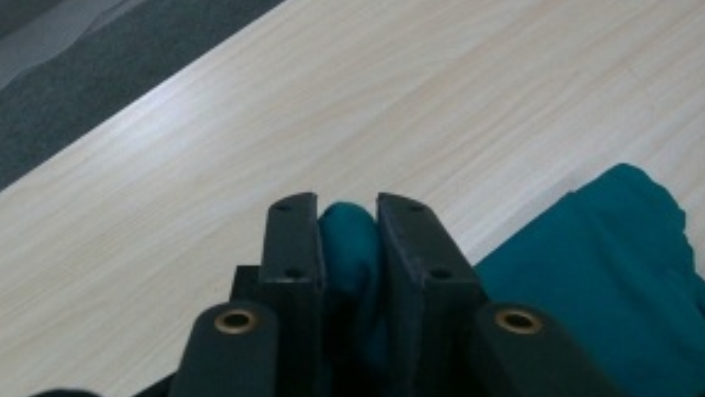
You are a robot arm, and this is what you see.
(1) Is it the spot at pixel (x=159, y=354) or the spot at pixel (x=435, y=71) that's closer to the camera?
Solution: the spot at pixel (x=159, y=354)
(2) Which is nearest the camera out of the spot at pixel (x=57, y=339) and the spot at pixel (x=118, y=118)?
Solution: the spot at pixel (x=57, y=339)
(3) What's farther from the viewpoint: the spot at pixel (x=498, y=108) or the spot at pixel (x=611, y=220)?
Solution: the spot at pixel (x=498, y=108)
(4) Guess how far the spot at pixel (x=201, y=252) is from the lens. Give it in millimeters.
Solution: approx. 281 millimetres
